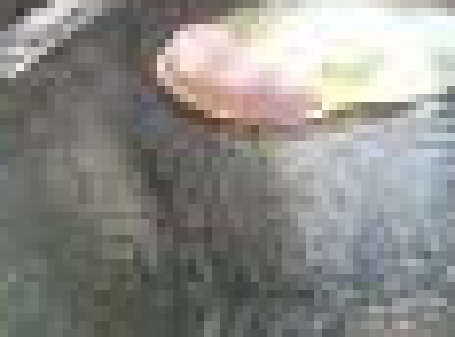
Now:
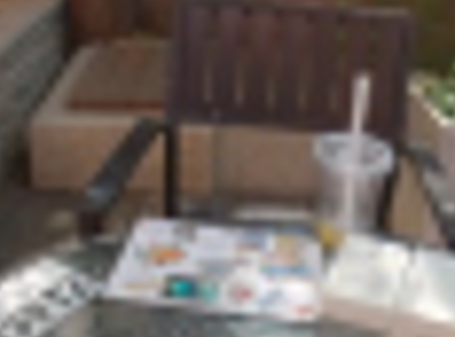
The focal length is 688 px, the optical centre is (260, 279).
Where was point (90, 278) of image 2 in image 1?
out of view
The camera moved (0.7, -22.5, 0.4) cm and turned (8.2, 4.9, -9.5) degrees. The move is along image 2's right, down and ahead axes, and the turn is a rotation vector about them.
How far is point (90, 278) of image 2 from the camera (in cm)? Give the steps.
In image 1: out of view, so can't triangulate
Depth ≈ 68.5 cm
